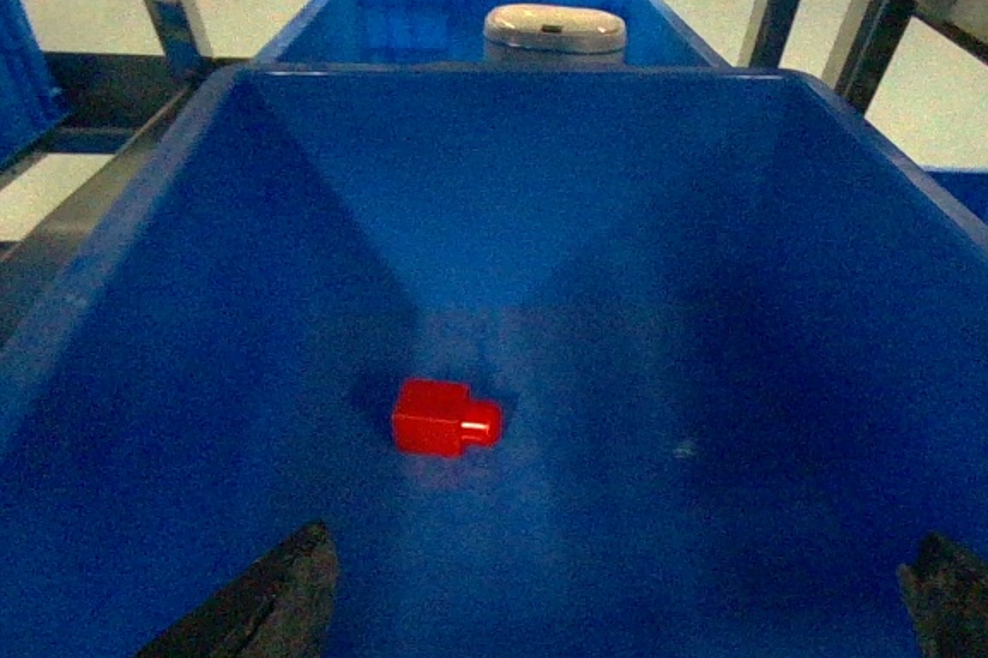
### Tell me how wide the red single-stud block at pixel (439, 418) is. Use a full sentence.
The width of the red single-stud block at pixel (439, 418) is 4.3 centimeters.

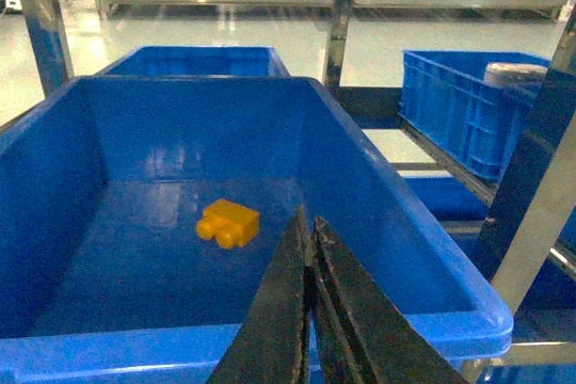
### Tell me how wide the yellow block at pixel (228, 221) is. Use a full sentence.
The width of the yellow block at pixel (228, 221) is 6.8 centimeters.

